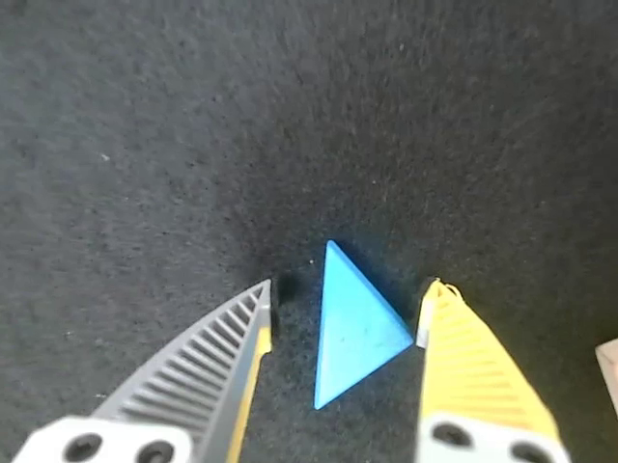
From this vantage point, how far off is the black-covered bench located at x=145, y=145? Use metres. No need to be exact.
roughly 0.10 m
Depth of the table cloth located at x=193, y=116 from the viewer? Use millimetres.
roughly 96 mm
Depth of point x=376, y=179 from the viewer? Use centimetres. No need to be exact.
roughly 10 cm
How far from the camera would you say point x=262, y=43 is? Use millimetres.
roughly 90 mm
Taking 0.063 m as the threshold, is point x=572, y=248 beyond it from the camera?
yes
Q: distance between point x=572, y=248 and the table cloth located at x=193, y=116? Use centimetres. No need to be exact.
roughly 9 cm
